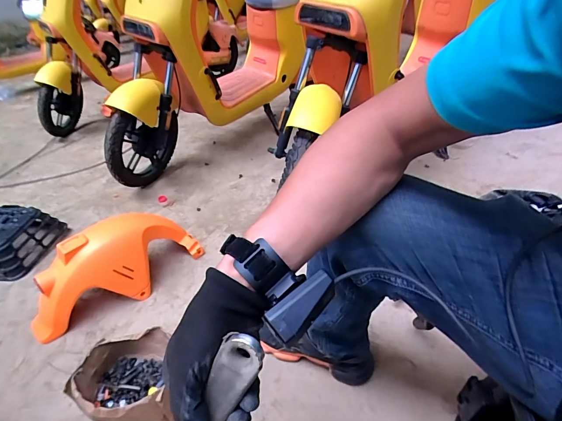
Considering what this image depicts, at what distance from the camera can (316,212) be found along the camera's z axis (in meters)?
0.309

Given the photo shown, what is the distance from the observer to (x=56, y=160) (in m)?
1.754

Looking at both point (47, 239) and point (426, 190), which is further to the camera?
point (47, 239)

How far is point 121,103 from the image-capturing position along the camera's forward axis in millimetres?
1154

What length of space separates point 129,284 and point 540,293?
859mm

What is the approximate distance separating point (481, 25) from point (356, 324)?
0.434 m

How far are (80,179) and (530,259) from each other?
171.0 cm

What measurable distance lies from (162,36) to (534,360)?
124.9cm

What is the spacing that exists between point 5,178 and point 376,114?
1957mm

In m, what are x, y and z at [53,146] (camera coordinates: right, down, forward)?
(-1.314, -0.369, 1.918)

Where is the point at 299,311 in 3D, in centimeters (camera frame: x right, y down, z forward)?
(1.5, 8.6, 28.9)

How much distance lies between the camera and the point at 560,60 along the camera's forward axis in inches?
8.18

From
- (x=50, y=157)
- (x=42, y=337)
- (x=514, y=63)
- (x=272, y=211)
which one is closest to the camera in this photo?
(x=514, y=63)

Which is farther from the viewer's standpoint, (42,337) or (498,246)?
(42,337)

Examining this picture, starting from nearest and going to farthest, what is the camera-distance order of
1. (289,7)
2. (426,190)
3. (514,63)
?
(514,63), (426,190), (289,7)

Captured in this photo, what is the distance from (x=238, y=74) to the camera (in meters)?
1.600

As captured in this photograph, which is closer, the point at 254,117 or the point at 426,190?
the point at 426,190

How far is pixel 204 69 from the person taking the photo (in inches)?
50.66

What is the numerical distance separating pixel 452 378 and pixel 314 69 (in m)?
0.869

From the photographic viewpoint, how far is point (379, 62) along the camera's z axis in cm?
93.7

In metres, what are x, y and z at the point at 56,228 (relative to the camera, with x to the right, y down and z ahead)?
(-0.786, 0.063, 1.163)

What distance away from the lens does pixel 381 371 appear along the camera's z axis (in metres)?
0.694

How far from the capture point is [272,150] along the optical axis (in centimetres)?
107.4
